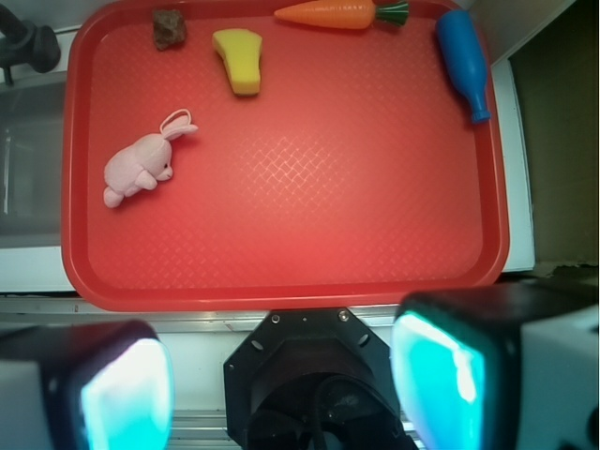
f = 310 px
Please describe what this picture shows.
A red tray seen from above holds a pink plush rabbit, a small brown lump, a yellow sponge-like block, a toy carrot and a blue bottle, with parts of a robotic gripper at the bottom of the view.

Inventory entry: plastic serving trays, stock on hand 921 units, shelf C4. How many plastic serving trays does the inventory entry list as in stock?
The entry lists 921 units in stock.

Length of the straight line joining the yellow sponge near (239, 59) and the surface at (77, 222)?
20.8 cm.

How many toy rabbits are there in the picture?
There is one toy rabbit.

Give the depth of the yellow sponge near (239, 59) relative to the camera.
27.0 cm.

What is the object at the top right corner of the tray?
It is a blue bottle.

